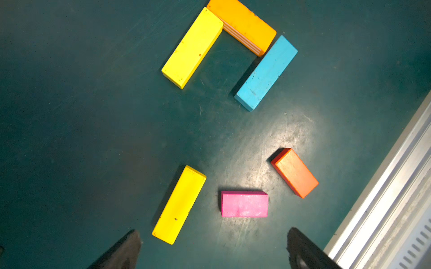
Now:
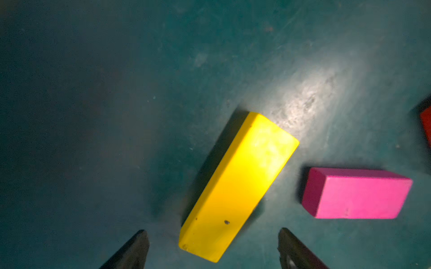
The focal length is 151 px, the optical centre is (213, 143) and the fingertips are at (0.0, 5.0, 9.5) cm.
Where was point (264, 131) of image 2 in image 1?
[189, 173]
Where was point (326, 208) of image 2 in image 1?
[225, 210]
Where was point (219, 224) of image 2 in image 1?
[172, 220]
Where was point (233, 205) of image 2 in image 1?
[178, 209]
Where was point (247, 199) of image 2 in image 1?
[185, 206]
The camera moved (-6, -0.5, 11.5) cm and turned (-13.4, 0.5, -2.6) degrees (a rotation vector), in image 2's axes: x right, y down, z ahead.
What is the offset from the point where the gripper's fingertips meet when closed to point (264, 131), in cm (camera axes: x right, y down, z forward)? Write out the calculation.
In image 1: (189, 173)
Lens distortion: small
Corrected for the turn = (189, 173) rotated by (13.4, -0.5, 2.6) degrees = (188, 136)
Disparity in x = 188 - 264 = -76 px
Pixels from centre = 188 - 213 = -25 px
Depth = (focal length * move right - pixels from centre * move ahead) / disparity = (151 * (-6) - (-25) * 11.5) / (-76) = (-906 - (-287.5)) / (-76) = -618.5 / (-76) = 8.1 cm
Right of the camera = (x - centre x) * depth / focal length = (264 - 213) * 8.1 / 151 = 2.7 cm
Down from the camera = (y - centre y) * depth / focal length = (131 - 143) * 8.1 / 151 = -0.6 cm
From the fingertips = (right, down, depth) - fingertips = (2.7, -0.6, 8.1) - (0.0, 5.0, 9.5) = (2.7, -5.6, -1.4) cm
Would closing now pinch that exact spot? no
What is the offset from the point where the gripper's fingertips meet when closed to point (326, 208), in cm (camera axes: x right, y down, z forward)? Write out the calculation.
In image 1: (225, 210)
Lens distortion: small
Corrected for the turn = (225, 210) rotated by (13.4, -0.5, 2.6) degrees = (221, 171)
Disparity in x = 221 - 326 = -105 px
Pixels from centre = 221 - 213 = 8 px
Depth = (focal length * move right - pixels from centre * move ahead) / disparity = (151 * (-6) - 8 * 11.5) / (-105) = (-906 - 92) / (-105) = -998 / (-105) = 9.5 cm
Right of the camera ≈ 7.2 cm
Down from the camera ≈ 3.8 cm
From the fingertips = (right, down, depth) - fingertips = (7.2, 3.8, 9.5) - (0.0, 5.0, 9.5) = (7.2, -1.2, 0.0) cm
Would closing now pinch that exact spot? no
